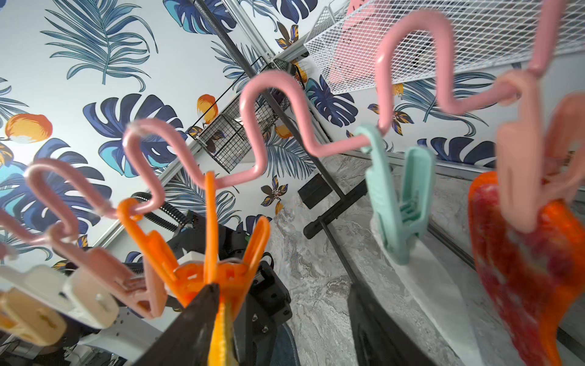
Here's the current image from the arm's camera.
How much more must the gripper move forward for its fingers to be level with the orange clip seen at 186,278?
Around 0.008 m
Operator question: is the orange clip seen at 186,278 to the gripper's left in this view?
Yep
